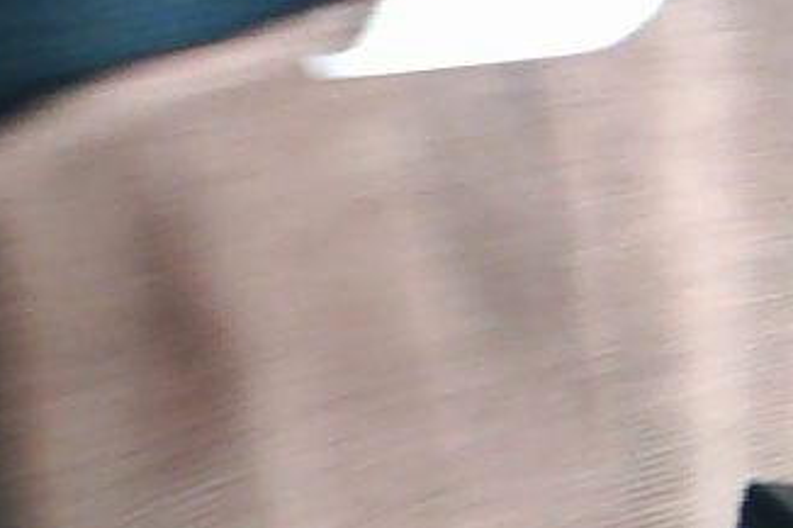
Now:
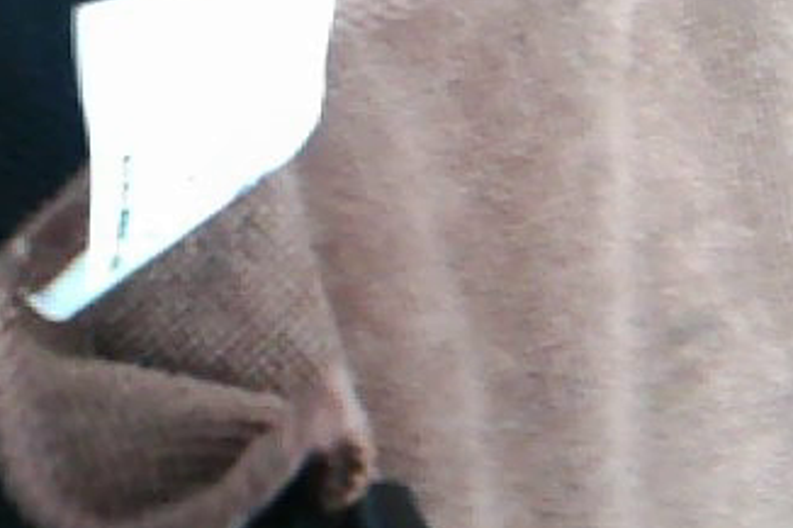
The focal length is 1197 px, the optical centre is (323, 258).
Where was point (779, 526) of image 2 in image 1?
out of view
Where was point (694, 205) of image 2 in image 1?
out of view
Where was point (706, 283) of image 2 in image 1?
out of view
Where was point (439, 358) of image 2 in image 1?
[691, 232]
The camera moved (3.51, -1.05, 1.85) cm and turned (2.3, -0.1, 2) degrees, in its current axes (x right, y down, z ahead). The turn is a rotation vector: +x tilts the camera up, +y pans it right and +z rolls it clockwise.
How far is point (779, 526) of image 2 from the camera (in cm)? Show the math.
Same point in image 1: out of view, so can't triangulate
Depth by eye ~ 16.4 cm
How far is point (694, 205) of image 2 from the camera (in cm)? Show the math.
Same point in image 1: out of view, so can't triangulate
Depth by eye ~ 15.5 cm
